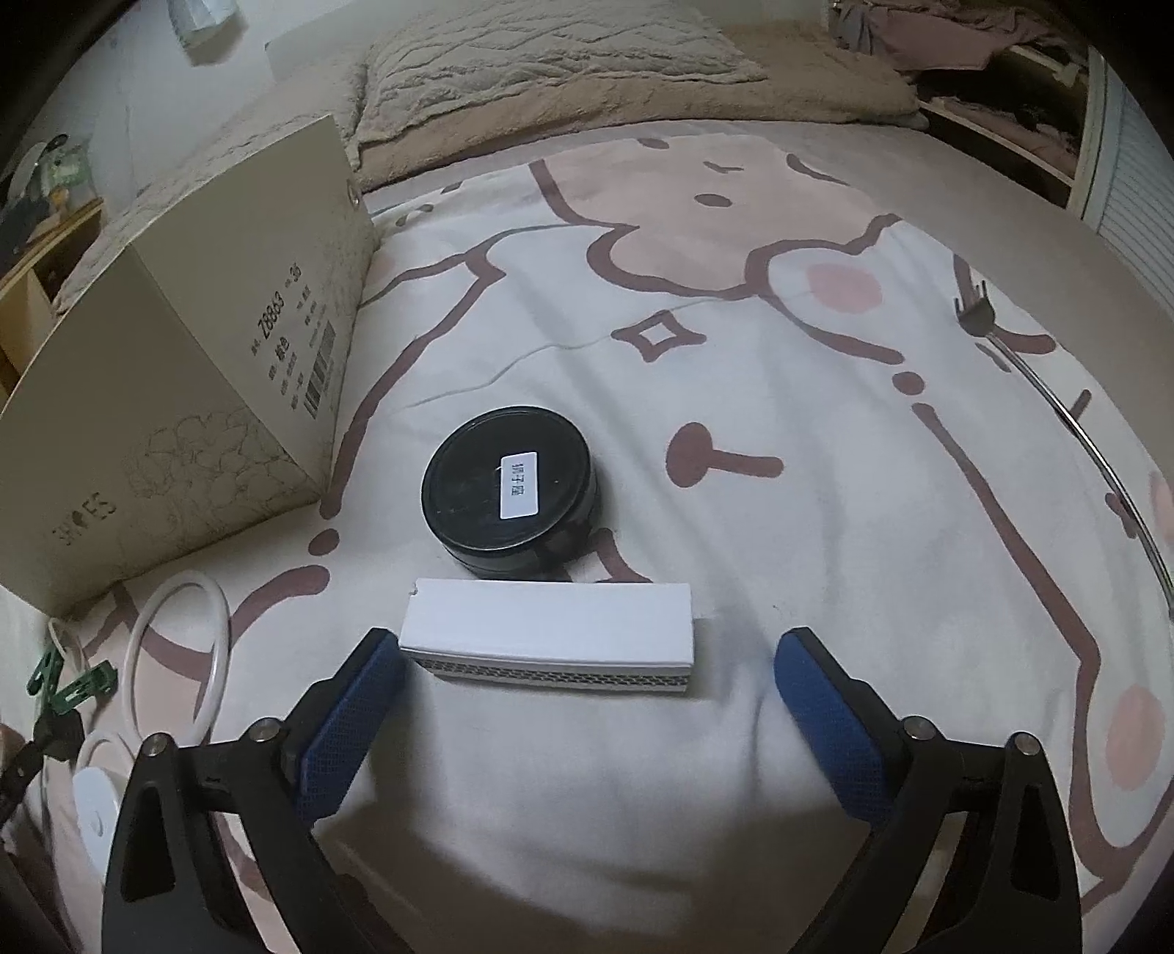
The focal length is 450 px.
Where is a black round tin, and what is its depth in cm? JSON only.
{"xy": [509, 487], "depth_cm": 11.5}
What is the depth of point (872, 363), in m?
0.144
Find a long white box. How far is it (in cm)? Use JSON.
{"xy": [551, 624], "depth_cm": 9.0}
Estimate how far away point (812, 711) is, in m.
0.078
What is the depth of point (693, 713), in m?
0.091
